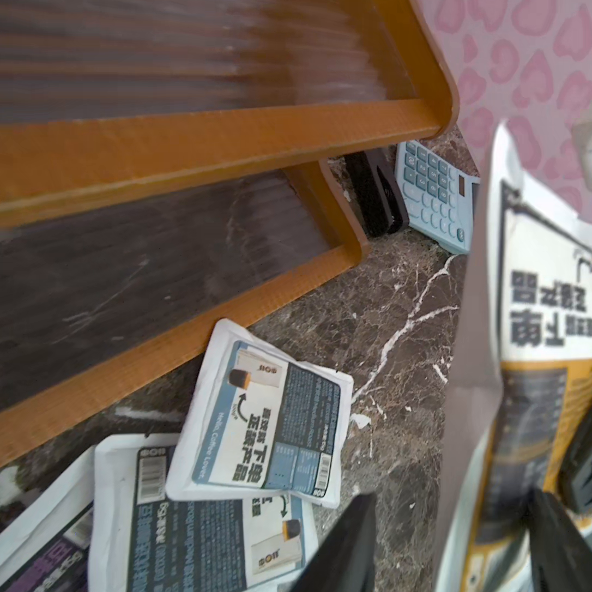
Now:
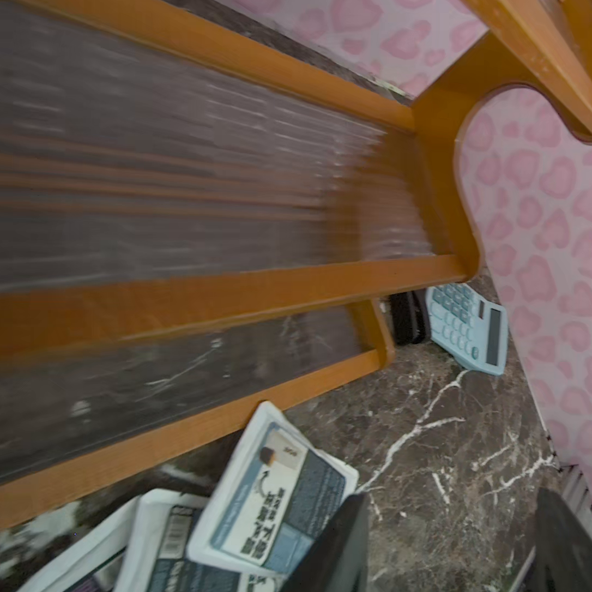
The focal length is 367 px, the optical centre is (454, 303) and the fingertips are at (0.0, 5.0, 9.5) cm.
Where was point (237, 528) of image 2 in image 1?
[222, 458]
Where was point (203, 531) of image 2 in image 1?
[181, 468]
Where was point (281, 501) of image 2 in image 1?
[268, 421]
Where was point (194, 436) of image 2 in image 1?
[142, 371]
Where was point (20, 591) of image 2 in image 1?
out of view
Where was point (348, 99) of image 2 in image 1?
out of view
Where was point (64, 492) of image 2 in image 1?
out of view
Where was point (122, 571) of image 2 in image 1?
[96, 525]
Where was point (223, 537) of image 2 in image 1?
[207, 469]
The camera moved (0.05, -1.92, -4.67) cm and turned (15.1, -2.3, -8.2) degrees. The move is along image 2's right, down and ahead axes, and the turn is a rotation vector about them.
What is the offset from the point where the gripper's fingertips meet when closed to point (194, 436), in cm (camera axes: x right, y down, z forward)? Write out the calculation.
Same point in image 1: (142, 371)
Lens distortion: small
Corrected for the turn = (142, 371) rotated by (-15.1, 2.3, 8.2) degrees = (132, 426)
Parallax in x = 132 − 194 = -62 px
Pixels from centre = 132 − 454 = -322 px
Depth = (focal length × move right − pixels from centre × move ahead) / parallax = (367 × 0.05 − (-322) × (-4.67)) / (-62) = (18.35 − 1503.74) / (-62) = -1485.39 / (-62) = 24.0 cm
Right of the camera ≈ -17.0 cm
Down from the camera ≈ 8.1 cm
Offset = (right, down, depth) − fingertips = (-17.0, 8.1, 24.0) − (0.0, 5.0, 9.5) = (-17.0, 3.1, 14.5) cm
Would the fingertips close on that exact spot? no
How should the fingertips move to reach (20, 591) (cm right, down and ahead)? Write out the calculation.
Same point in image 1: out of view, so can't triangulate
Estimated depth ≈ 18.1 cm
Right of the camera ≈ -21.5 cm
Down from the camera ≈ 13.4 cm
Offset = (right, down, depth) − fingertips = (-21.5, 13.4, 18.1) − (0.0, 5.0, 9.5) = (-21.5, 8.4, 8.6) cm
Would the fingertips close on that exact spot? no
